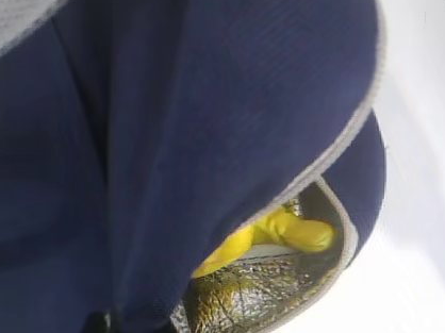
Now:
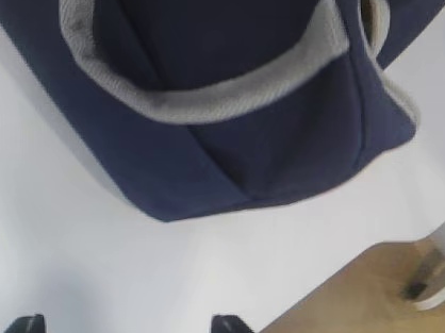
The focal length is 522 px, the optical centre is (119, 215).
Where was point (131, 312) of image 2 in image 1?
out of view
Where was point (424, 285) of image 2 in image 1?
out of view
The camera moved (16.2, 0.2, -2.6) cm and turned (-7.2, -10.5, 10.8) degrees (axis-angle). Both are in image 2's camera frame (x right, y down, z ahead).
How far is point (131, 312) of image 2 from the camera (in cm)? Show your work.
Same point in image 1: out of view, so can't triangulate
Depth by eye ~ 37.9 cm
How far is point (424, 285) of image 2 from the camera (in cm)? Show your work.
Same point in image 1: out of view, so can't triangulate
Depth by eye ~ 131.3 cm
